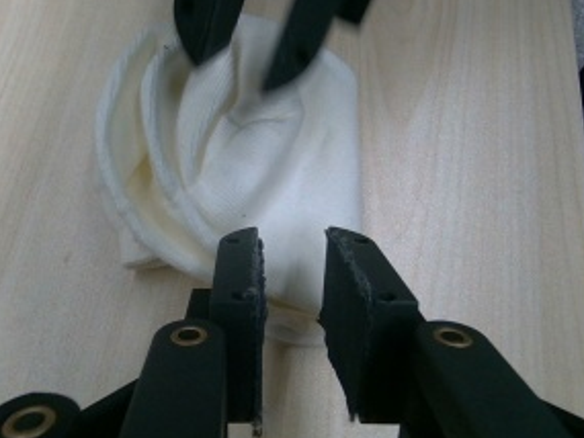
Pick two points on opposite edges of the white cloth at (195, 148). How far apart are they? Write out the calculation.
True span ≈ 8.3 cm
Opposite edges: (100, 112), (360, 212)
Apparent span = sqrt((360 - 100)^2 + (212 - 112)^2) = 279 px
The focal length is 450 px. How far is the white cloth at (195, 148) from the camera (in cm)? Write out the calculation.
Depth = focal length * true span / apparent span = 450 * 8.3 / 279 = 13.4 cm
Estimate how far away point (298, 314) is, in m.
0.116
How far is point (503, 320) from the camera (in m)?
0.137
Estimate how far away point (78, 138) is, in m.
0.151
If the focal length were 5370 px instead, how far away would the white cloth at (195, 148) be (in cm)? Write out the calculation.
Depth = focal length * true span / apparent span = 5370 * 8.3 / 279 = 159.8 cm
